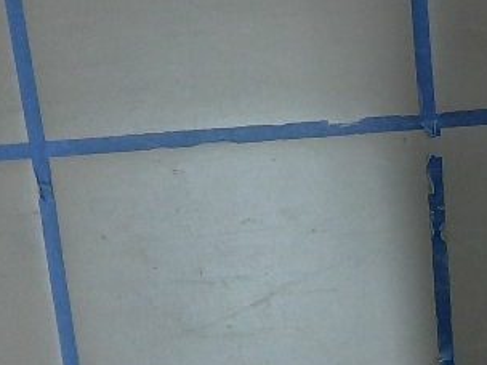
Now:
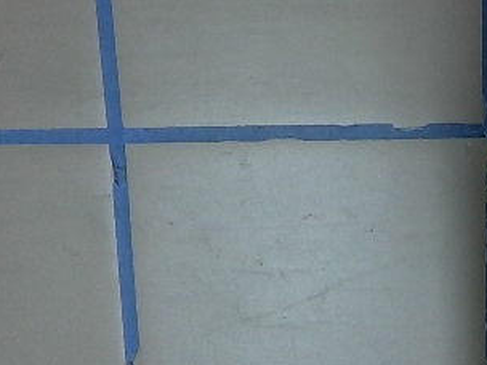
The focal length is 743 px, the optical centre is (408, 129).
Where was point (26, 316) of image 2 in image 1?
out of view
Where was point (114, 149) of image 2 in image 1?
[37, 164]
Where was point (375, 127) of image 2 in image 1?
[310, 125]
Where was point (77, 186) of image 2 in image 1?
[1, 205]
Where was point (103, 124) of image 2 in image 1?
[24, 138]
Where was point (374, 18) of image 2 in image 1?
[300, 13]
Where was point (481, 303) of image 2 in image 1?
[430, 297]
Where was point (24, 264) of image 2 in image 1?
out of view
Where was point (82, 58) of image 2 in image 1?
out of view
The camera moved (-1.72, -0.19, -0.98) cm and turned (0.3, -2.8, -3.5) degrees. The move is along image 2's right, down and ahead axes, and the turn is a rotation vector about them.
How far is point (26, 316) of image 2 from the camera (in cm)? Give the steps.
Match in image 1: out of view, so can't triangulate
Depth ~ 49.5 cm
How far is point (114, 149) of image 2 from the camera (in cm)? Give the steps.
Match in image 1: (37, 164)
Lens distortion: small
Corrected for the turn = (37, 164) rotated by (-0.3, 2.8, 3.5) degrees = (80, 146)
Disparity in x = 80 - 114 = -34 px
Pixels from centre = 80 - 408 = -328 px
Depth = (focal length * move right - pixels from centre * move ahead) / disparity = (743 * (-1.72) - (-328) * (-0.98)) / (-34) = (-1277.96 - 321.44) / (-34) = -1599.4 / (-34) = 47.0 cm
